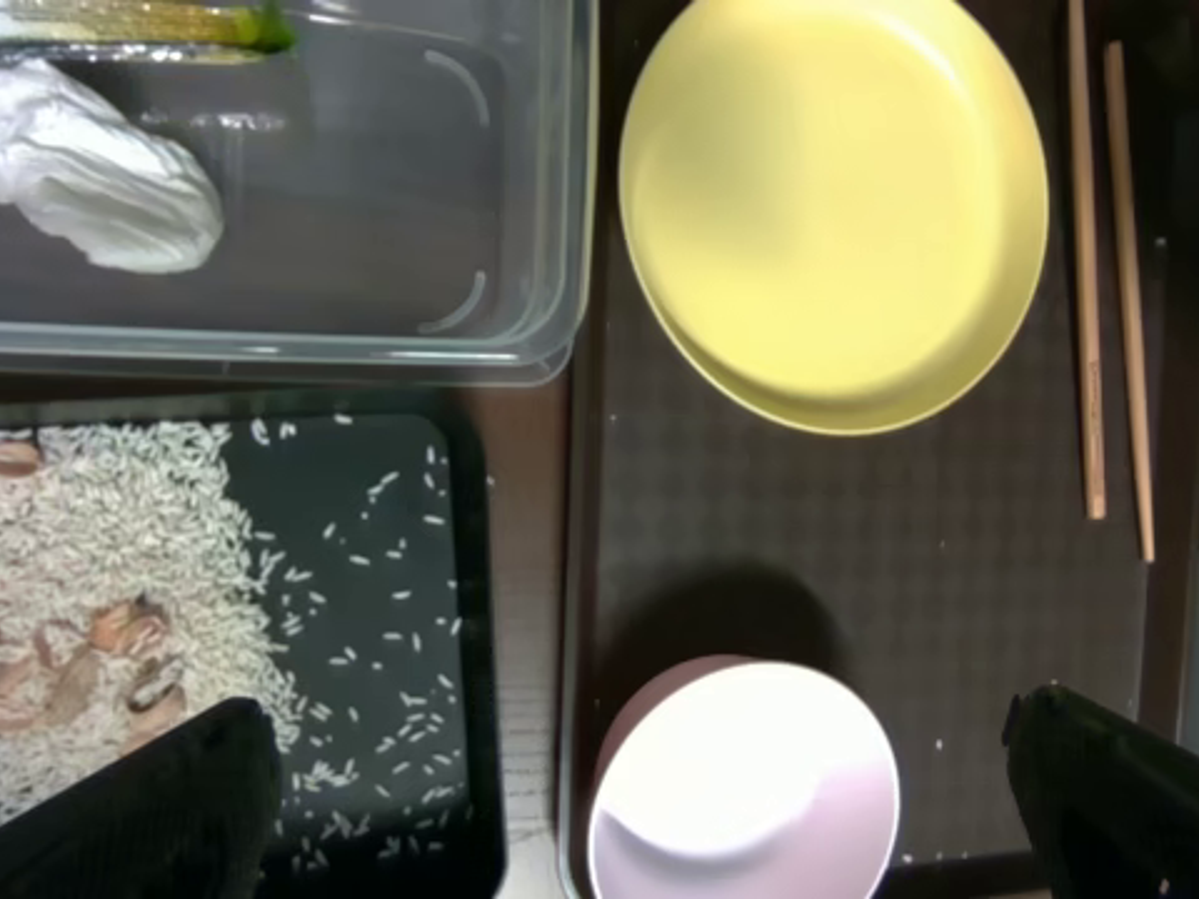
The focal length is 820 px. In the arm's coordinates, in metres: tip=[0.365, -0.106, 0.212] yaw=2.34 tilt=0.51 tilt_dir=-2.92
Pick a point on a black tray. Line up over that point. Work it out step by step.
Black tray: pixel (305, 475)
Where the gripper would land: (469, 522)
Error right in the picture ≈ -0.058 m
Error up in the picture ≈ 0.018 m
Picture right, in the arm's axes = (cos(yaw), sin(yaw)) = (cos(2.34), sin(2.34)) = (-0.696, 0.718)
Picture up, in the arm's axes = (-sin(yaw), cos(yaw)) = (-0.718, -0.696)
Move = error right × picture right + error up × picture up = -0.058 × (-0.696, 0.718) + 0.018 × (-0.718, -0.696) = (0.027, -0.054) m
Goal = tip + move = (0.365, -0.106) + (0.027, -0.054) = (0.392, -0.160) m
Length of the move = √(0.027² + (-0.054)²) = 0.060 m
Lined up before the move (within 0.02 m)? 0.060 ≥ 0.02, so no
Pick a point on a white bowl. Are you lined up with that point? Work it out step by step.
White bowl: pixel (748, 787)
Where the gripper would land: (469, 522)
Error right in the picture ≈ 0.113 m
Error up in the picture ≈ -0.111 m
Picture right, in the arm's axes = (cos(yaw), sin(yaw)) = (cos(2.34), sin(2.34)) = (-0.696, 0.718)
Picture up, in the arm's axes = (-sin(yaw), cos(yaw)) = (-0.718, -0.696)
Move = error right × picture right + error up × picture up = 0.113 × (-0.696, 0.718) + (-0.111) × (-0.718, -0.696) = (0.001, 0.158) m
Goal = tip + move = (0.365, -0.106) + (0.001, 0.158) = (0.366, 0.052) m
Length of the move = √(0.001² + 0.158²) = 0.158 m
Lined up (within 0.02 m)? 0.158 ≥ 0.02, so no
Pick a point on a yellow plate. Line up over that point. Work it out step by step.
Yellow plate: pixel (833, 163)
Where the gripper would land: (469, 522)
Error right in the picture ≈ 0.145 m
Error up in the picture ≈ 0.147 m
Picture right, in the arm's axes = (cos(yaw), sin(yaw)) = (cos(2.34), sin(2.34)) = (-0.696, 0.718)
Picture up, in the arm's axes = (-sin(yaw), cos(yaw)) = (-0.718, -0.696)
Move = error right × picture right + error up × picture up = 0.145 × (-0.696, 0.718) + 0.147 × (-0.718, -0.696) = (-0.206, 0.002) m
Goal = tip + move = (0.365, -0.106) + (-0.206, 0.002) = (0.159, -0.104) m
Length of the move = √((-0.206)² + 0.002²) = 0.206 m
Lined up before the move (within 0.02 m)? 0.206 ≥ 0.02, so no
